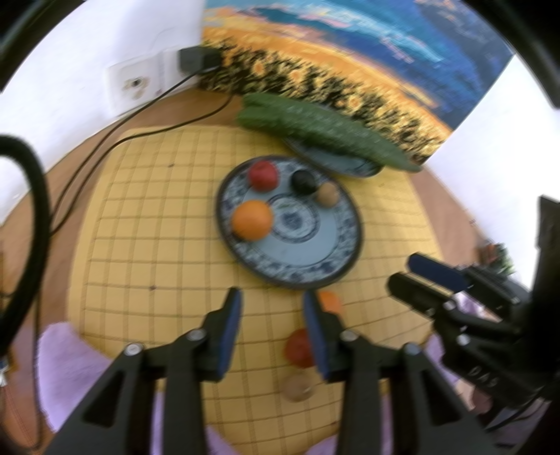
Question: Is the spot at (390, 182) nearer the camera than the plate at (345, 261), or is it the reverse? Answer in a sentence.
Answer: Comparing how far the spot at (390, 182) and the plate at (345, 261) are from the camera, the nearer is the plate at (345, 261).

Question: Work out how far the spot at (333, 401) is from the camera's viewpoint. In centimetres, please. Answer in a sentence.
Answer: The distance from the camera to the spot at (333, 401) is 14.0 cm.

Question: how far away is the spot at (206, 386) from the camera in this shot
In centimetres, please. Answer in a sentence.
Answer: Looking through the camera, the spot at (206, 386) is about 12.9 cm away.

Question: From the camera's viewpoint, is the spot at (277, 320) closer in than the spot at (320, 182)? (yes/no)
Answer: Yes.

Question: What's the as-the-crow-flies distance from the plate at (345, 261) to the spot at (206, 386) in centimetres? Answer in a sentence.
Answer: Measured point to point, the plate at (345, 261) and the spot at (206, 386) are 16.2 cm apart.

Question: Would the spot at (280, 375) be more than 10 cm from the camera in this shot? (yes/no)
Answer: Yes.

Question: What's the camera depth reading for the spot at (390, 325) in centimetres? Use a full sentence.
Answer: The distance between the camera and the spot at (390, 325) comes out to 18.4 cm.

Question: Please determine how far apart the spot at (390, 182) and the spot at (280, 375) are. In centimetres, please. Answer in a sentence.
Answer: A string stretched from the spot at (390, 182) to the spot at (280, 375) would measure 30.5 cm.

